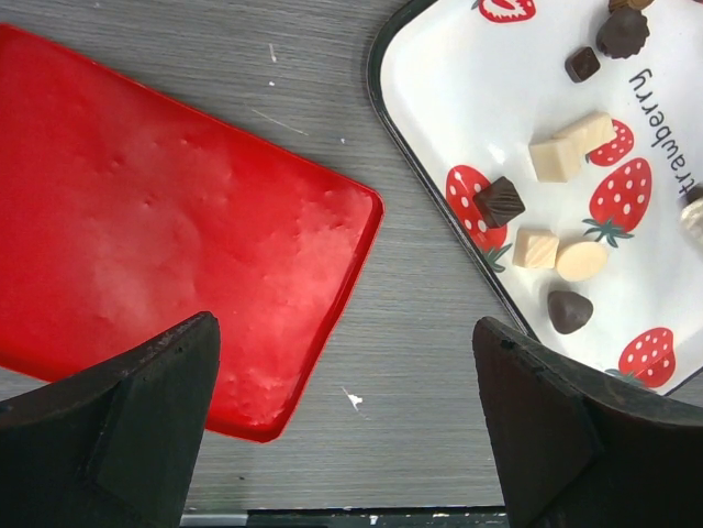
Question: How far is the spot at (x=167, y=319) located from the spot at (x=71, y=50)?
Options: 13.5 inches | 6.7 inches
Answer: 6.7 inches

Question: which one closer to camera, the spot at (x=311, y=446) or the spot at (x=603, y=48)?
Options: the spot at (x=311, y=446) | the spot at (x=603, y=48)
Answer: the spot at (x=603, y=48)

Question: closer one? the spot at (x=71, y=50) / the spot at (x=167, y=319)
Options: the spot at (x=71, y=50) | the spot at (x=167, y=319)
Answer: the spot at (x=71, y=50)

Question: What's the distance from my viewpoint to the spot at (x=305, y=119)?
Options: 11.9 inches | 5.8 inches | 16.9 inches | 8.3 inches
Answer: 11.9 inches

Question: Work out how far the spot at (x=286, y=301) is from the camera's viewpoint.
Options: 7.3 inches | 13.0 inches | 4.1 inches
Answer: 13.0 inches

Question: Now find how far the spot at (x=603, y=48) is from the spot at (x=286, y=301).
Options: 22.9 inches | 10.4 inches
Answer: 10.4 inches

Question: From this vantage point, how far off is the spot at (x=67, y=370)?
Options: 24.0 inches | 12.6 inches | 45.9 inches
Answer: 12.6 inches

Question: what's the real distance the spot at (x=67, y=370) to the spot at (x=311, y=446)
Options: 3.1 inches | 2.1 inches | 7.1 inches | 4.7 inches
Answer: 7.1 inches

